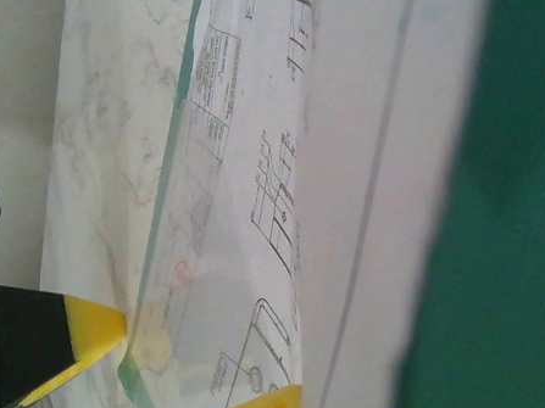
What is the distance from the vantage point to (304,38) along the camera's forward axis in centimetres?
14.0

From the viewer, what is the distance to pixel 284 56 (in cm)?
15.1

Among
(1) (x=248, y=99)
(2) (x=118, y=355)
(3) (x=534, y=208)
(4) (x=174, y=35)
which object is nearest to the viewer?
(3) (x=534, y=208)

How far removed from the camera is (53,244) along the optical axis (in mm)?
466

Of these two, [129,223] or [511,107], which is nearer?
[511,107]

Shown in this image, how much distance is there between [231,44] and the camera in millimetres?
183

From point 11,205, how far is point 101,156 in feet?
0.942

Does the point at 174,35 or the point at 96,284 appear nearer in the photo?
the point at 174,35

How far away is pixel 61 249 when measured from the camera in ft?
1.424

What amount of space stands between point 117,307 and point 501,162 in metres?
0.255

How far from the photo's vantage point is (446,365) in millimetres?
99

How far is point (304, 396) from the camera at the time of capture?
0.082 meters

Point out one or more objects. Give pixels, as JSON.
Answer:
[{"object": "file", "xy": [372, 175]}]

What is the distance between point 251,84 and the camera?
170 mm

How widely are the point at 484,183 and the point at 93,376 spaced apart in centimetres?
31.9

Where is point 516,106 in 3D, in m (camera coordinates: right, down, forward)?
(0.047, -0.019, 0.089)

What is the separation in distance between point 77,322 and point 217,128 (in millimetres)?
141

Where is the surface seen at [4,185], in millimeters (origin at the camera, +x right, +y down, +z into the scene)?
(-293, -20, 545)
